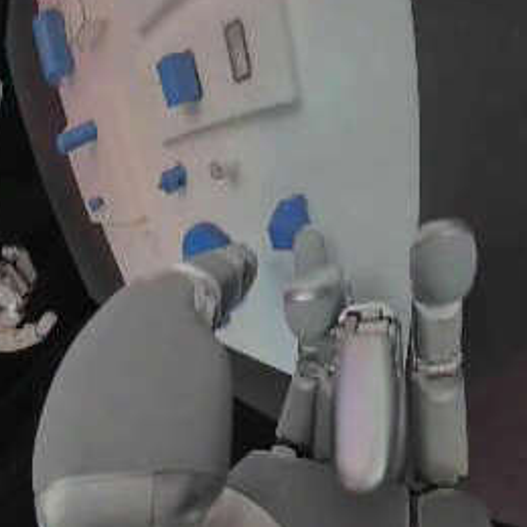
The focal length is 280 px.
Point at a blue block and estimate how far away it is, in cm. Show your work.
Pixel: (177, 71)
Endpoints: (173, 53), (185, 104)
Span in pixels = √((185 − 173)² + (104 − 53)²) = 52 px
Actual span ≈ 2.4 cm
Depth = focal length × actual span / span in pixels = 280 × 2.4 / 52 = 12.9 cm
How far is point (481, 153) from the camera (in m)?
0.083
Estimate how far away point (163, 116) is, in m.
0.167
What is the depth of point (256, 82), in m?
0.117
